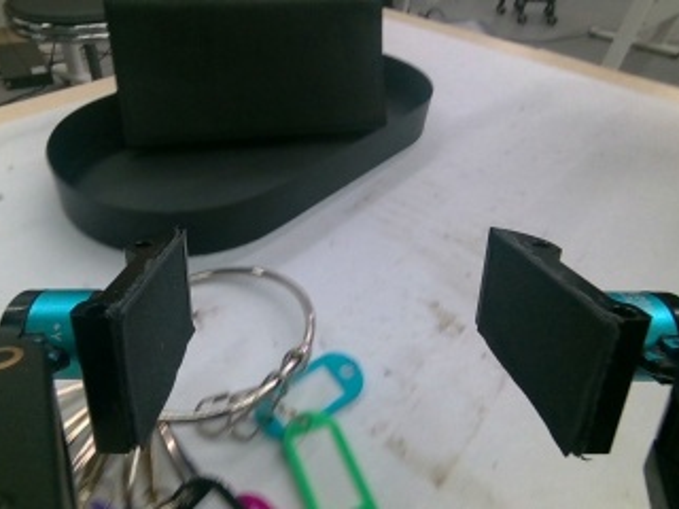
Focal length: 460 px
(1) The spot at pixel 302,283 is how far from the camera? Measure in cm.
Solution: 23.1 cm
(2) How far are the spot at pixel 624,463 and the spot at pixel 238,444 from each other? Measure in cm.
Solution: 14.3 cm
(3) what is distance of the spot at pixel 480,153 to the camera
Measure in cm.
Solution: 35.2 cm
